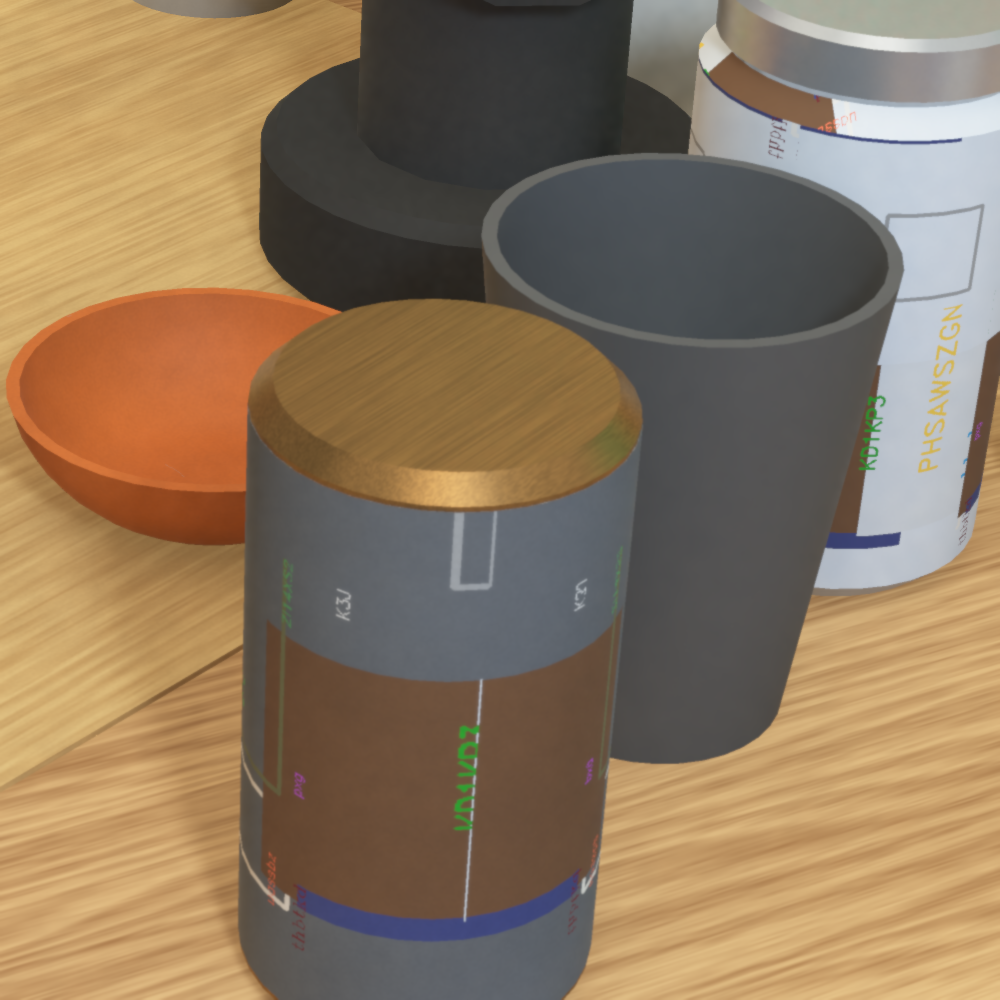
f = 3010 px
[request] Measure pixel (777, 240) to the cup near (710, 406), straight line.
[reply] Estimated: 7.2 centimeters.
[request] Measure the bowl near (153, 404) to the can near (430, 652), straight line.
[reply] Estimated: 23.7 centimeters.
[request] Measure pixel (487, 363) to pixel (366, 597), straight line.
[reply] Estimated: 4.8 centimeters.
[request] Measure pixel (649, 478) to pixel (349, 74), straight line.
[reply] Estimated: 27.4 centimeters.
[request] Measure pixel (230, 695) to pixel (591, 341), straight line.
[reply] Estimated: 12.4 centimeters.
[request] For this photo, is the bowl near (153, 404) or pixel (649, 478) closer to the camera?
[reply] Looks like pixel (649, 478).
